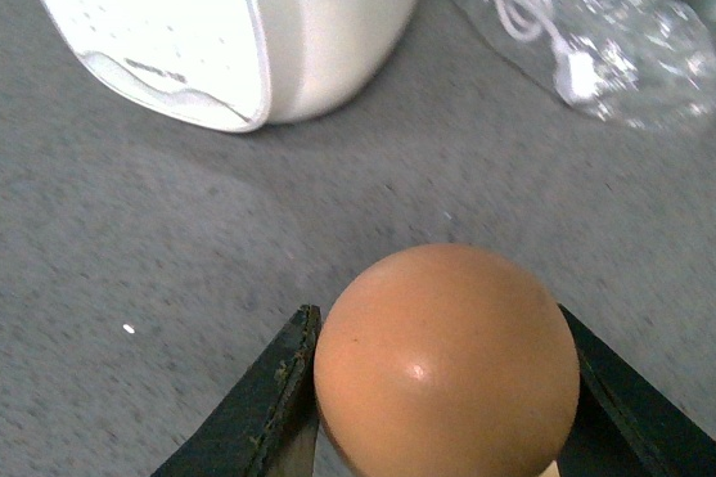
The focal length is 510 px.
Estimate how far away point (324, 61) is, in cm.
28.9
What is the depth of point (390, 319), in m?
0.074
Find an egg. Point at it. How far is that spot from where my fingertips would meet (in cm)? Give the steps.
Where the fingertips would meet: pixel (417, 321), depth ≈ 10.0 cm
Egg: pixel (446, 364), depth ≈ 6.9 cm
Forward = object depth - fingertip depth = 6.9 - 10.0 = -3.1 cm
Right of the fingertips ≈ 0.2 cm
Down from the fingertips ≈ -0.1 cm
Total distance = √(forward² + right² + down²) = √((-3.1)² + 0.2² + (-0.1)²) = 3.1 cm
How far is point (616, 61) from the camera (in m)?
0.338
